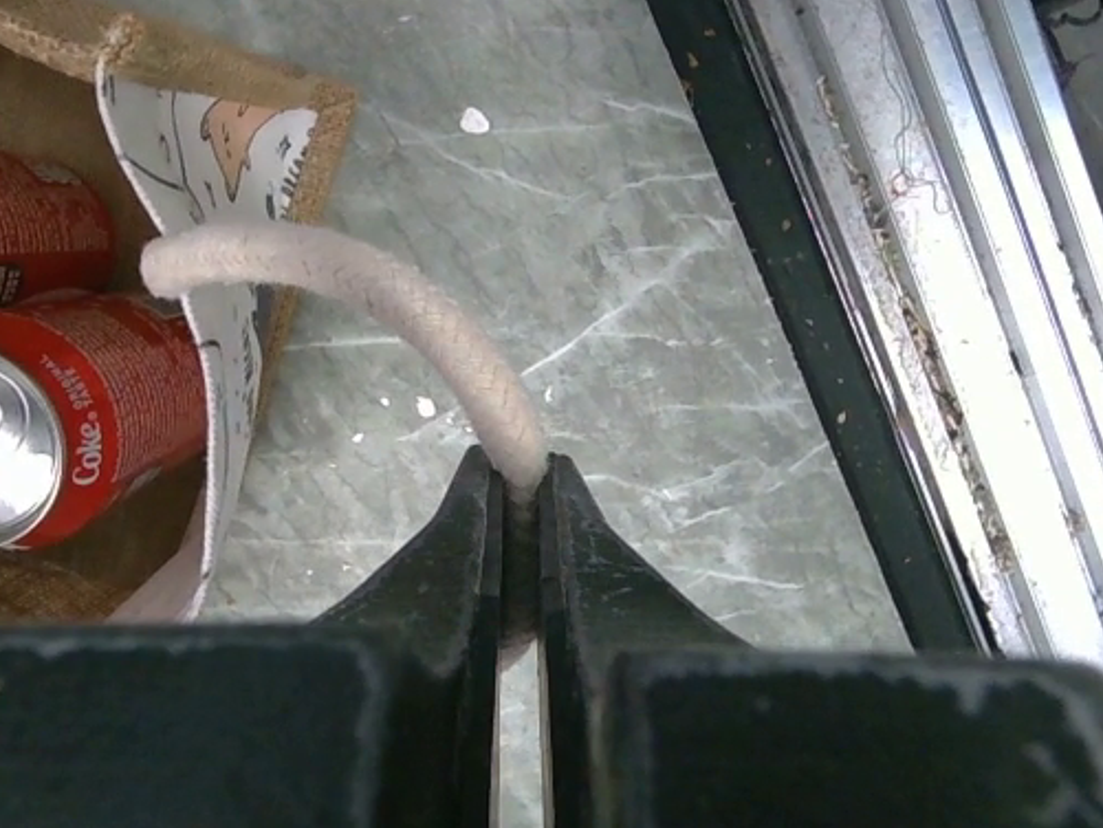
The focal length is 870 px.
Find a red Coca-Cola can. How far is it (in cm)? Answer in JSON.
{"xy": [23, 417], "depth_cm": 21.4}
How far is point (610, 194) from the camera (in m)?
0.312
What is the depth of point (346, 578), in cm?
33.8
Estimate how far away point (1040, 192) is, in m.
0.307
